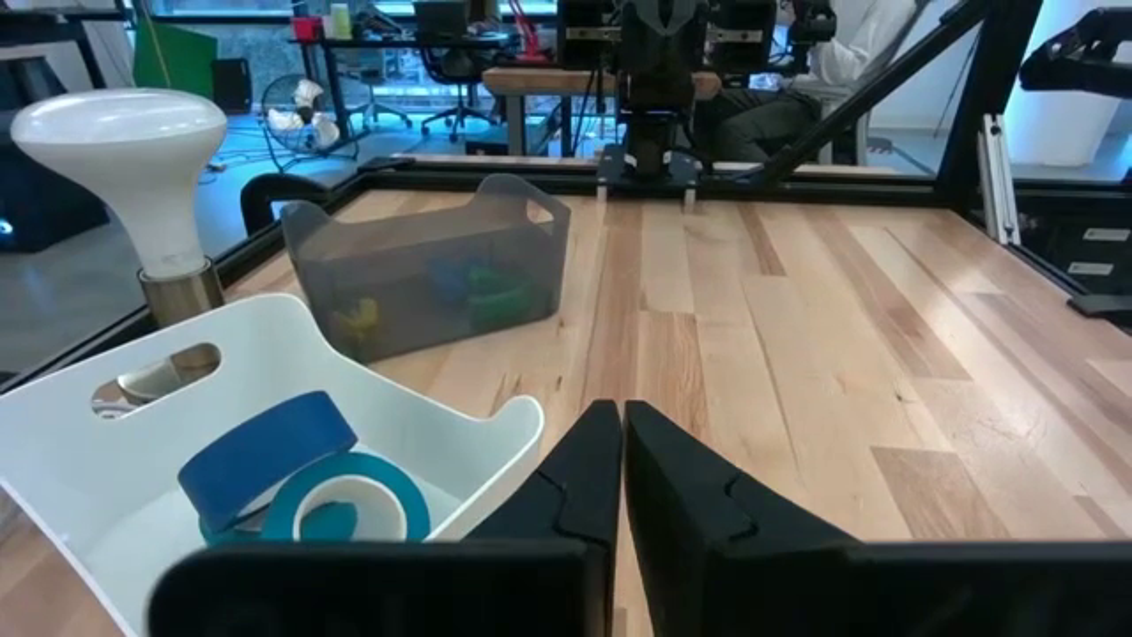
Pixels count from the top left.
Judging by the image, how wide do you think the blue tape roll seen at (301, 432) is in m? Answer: 0.026 m
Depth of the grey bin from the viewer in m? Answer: 0.378 m
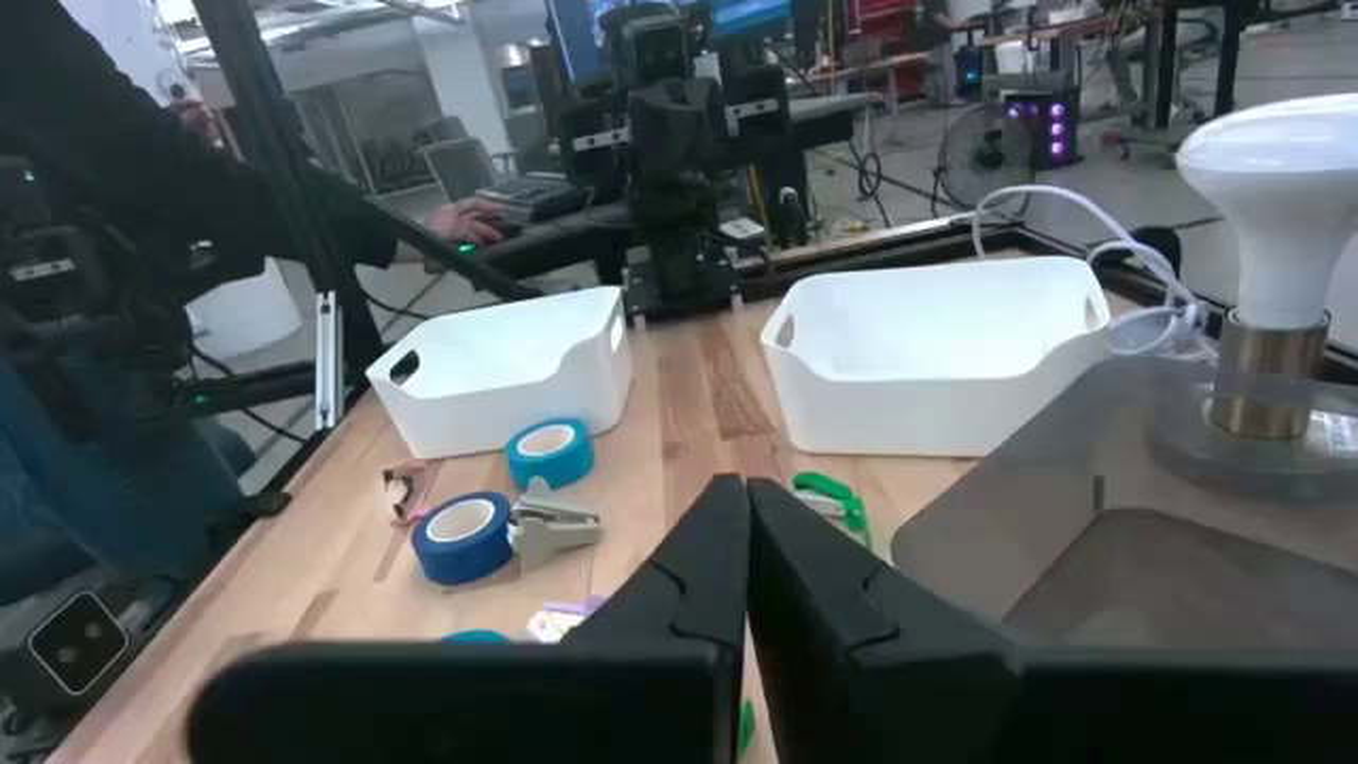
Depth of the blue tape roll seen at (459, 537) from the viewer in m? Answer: 0.408 m
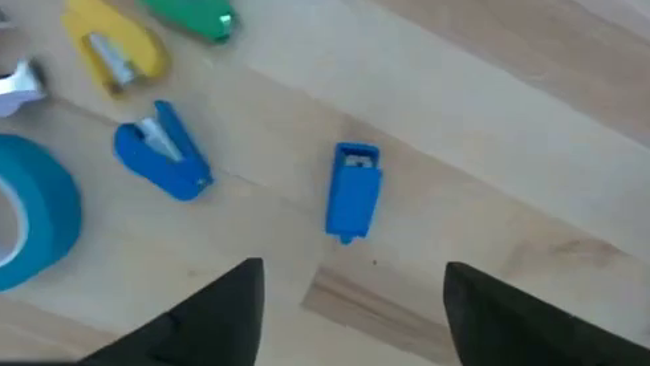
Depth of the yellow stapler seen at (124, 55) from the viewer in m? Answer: 0.158 m
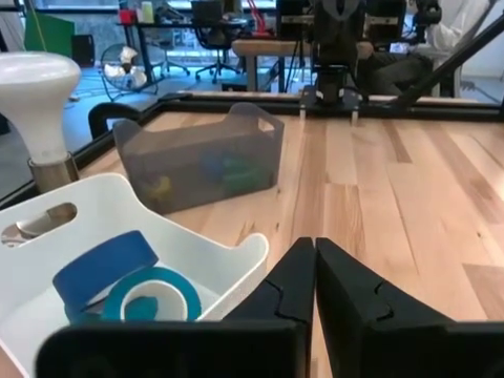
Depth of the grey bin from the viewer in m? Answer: 0.378 m
